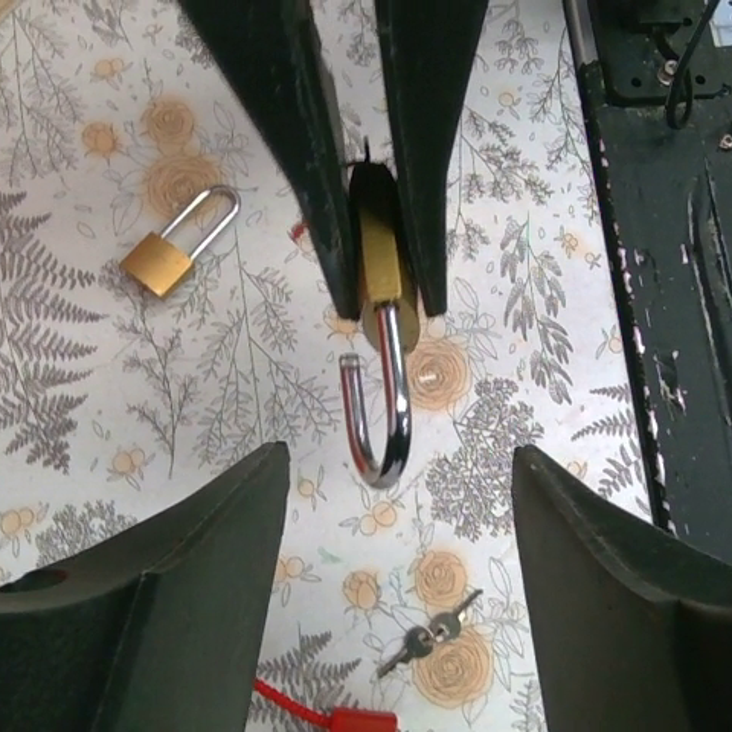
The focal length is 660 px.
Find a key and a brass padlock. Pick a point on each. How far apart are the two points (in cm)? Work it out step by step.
Key: at (418, 641), depth ≈ 32.1 cm
Brass padlock: at (157, 266), depth ≈ 33.9 cm
Offset in the image plane ≈ 23.1 cm
Depth offset = 33.9 - 32.1 = 1.8 cm
Straight-line distance = sqrt(offset in the image plane^2 + depth offset^2) = sqrt(23.1^2 + 1.8^2) = 23.2 cm
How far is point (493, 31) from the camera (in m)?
0.398
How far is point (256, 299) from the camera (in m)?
0.353
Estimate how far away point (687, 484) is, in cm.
34.8
